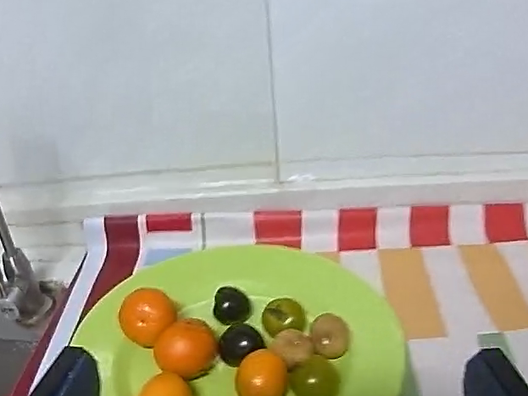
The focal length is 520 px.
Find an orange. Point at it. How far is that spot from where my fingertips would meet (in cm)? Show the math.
Where the fingertips would meet: pixel (280, 348), depth ≈ 13.1 cm
Orange: pixel (148, 312), depth ≈ 33.0 cm
Ahead = object depth − fingertip depth = 33.0 − 13.1 = 19.9 cm
Right of the fingertips ≈ -8.7 cm
Down from the fingertips ≈ 3.0 cm
Total distance = √(ahead² + right² + down²) = √(19.9² + (-8.7)² + 3.0²) = 21.9 cm
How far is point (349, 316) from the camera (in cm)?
35.1
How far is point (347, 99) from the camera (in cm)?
42.2
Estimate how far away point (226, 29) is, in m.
0.388
